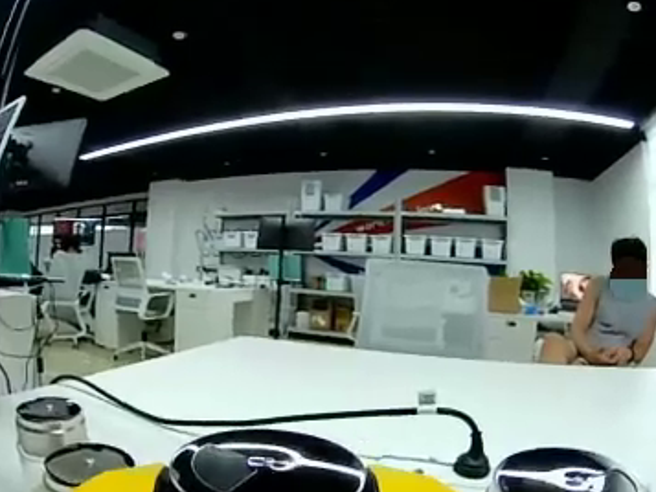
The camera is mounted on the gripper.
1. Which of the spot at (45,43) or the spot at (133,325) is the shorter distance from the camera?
The spot at (45,43).
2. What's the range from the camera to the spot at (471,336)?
About 1.23 m.
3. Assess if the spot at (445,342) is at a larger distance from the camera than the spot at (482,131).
No.
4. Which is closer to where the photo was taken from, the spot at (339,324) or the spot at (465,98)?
The spot at (465,98).
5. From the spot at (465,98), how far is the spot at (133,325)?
About 4.03 m.
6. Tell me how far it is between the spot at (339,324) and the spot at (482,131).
About 3.04 m.
